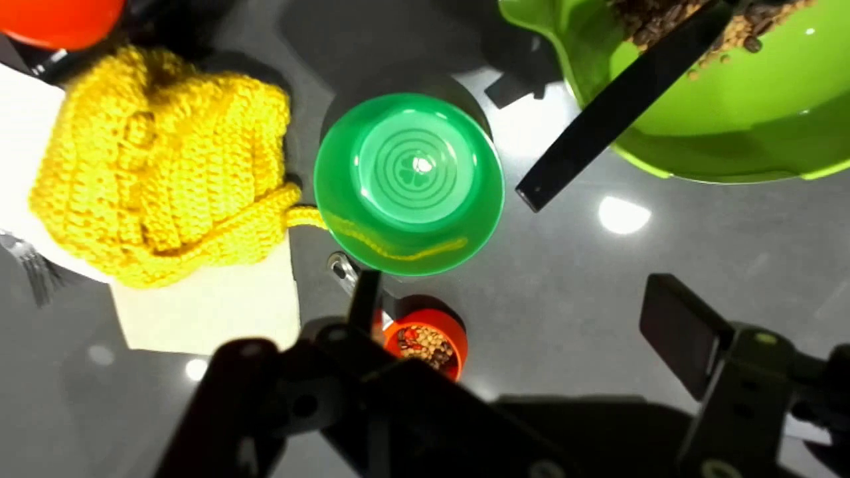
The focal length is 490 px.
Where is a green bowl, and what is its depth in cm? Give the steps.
Location: (412, 209)
Endpoints: (318, 207), (499, 162)
Size in the image = sqrt((499 - 318)^2 + (207 - 162)^2) = 187 px
Actual size: about 12.4 cm
Distance from the camera = focal length * actual size / size in the image = 490 * 12.4 / 187 = 32.5 cm
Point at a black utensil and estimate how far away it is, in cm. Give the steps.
Location: (617, 109)
Endpoints: (613, 80), (643, 112)
Size in the image = sqrt((643 - 613)^2 + (112 - 80)^2) = 44 px
Actual size: about 2.1 cm
Distance from the camera = focal length * actual size / size in the image = 490 * 2.1 / 44 = 23.4 cm
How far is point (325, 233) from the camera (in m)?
0.379
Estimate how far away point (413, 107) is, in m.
0.325
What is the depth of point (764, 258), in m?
0.349
